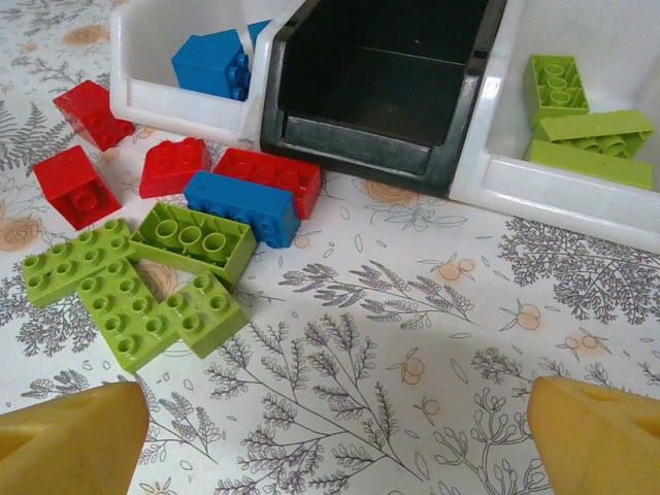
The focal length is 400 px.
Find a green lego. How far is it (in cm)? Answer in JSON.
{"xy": [54, 272], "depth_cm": 23.4}
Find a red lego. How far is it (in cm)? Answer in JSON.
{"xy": [84, 105], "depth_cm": 28.8}
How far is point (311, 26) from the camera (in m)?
0.25
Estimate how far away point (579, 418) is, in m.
0.08
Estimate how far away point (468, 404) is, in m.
0.19
